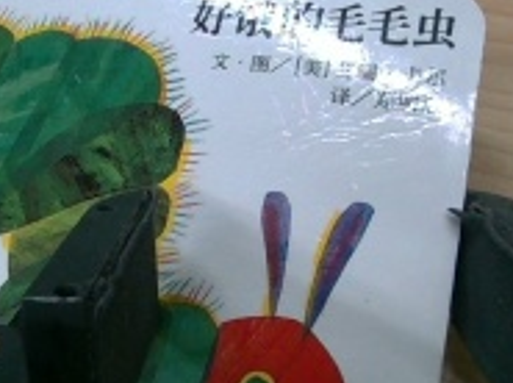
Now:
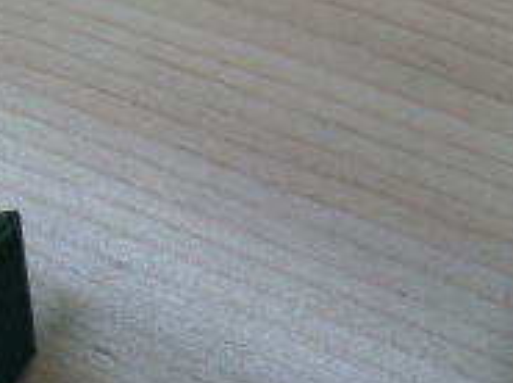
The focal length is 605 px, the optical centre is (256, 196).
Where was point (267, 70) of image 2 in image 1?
out of view
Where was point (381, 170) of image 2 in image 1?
out of view
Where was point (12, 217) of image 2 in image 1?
on the gripper
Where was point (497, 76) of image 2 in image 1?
out of view
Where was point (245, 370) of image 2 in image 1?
out of view
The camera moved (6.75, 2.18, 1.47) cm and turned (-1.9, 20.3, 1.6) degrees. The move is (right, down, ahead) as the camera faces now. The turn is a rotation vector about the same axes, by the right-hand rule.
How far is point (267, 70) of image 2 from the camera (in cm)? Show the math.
Match in image 1: out of view, so can't triangulate
Depth by eye ≈ 12.2 cm
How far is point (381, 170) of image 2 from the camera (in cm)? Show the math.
Match in image 1: out of view, so can't triangulate
Depth by eye ≈ 11.1 cm
